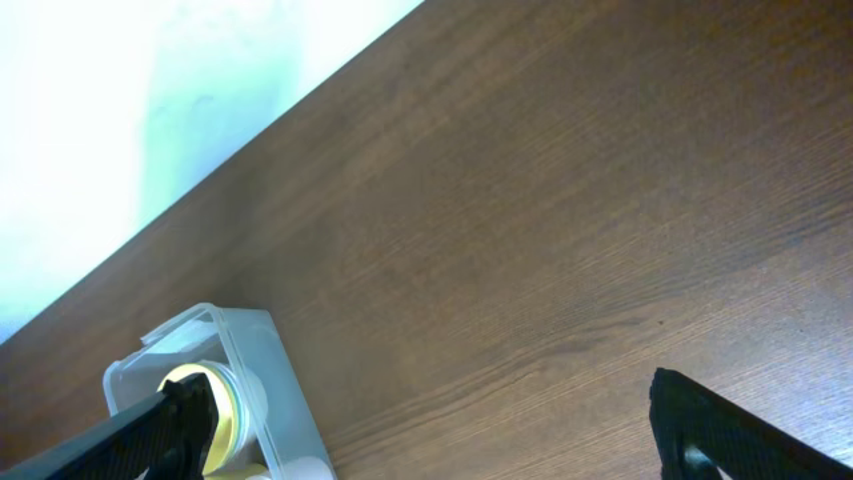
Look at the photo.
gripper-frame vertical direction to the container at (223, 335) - Down.
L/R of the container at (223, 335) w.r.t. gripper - Left.
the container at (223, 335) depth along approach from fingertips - 11 in.
